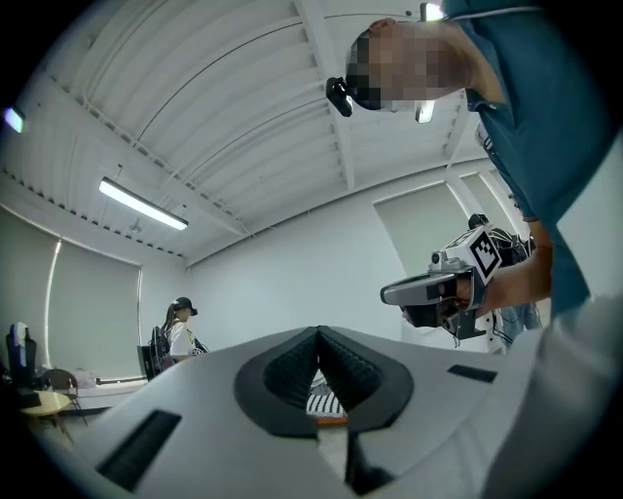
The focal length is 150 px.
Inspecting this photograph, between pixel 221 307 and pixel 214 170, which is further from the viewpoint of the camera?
pixel 221 307

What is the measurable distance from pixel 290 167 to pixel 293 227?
895 millimetres

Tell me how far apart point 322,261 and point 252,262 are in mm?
1155

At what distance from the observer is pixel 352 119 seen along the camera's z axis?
114.9cm

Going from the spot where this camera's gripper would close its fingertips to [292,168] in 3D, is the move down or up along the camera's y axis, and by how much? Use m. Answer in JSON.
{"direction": "up", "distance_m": 1.047}

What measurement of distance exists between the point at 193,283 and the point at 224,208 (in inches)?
78.49

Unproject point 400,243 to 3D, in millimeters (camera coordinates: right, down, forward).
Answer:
(1144, -119, 1826)

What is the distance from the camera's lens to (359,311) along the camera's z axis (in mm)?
1635

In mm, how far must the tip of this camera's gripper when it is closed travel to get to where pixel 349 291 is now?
1725

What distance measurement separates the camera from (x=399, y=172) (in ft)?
5.794

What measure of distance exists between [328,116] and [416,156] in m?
1.492

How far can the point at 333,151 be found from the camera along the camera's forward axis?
1491mm

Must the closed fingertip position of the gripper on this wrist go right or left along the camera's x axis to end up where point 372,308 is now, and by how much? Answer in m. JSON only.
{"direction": "right", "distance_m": 0.654}

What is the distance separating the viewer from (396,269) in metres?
1.638

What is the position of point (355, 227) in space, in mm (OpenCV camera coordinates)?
(539, -329, 1932)

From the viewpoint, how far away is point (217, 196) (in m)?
1.624

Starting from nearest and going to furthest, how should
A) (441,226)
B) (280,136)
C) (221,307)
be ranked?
(280,136)
(441,226)
(221,307)

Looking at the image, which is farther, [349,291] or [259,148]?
[349,291]

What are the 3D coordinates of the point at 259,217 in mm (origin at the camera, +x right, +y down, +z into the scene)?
(-909, -549, 2241)

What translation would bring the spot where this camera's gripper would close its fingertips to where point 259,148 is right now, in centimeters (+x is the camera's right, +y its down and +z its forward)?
(-57.9, -109.8, 114.1)

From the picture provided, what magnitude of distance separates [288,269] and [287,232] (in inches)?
22.72

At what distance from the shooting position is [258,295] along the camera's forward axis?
2062 millimetres

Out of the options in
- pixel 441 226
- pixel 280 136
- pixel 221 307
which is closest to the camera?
pixel 280 136

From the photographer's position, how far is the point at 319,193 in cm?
203.3

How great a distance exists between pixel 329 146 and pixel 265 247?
167.6 centimetres

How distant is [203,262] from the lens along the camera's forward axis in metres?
2.618

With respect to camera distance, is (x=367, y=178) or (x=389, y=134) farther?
(x=367, y=178)
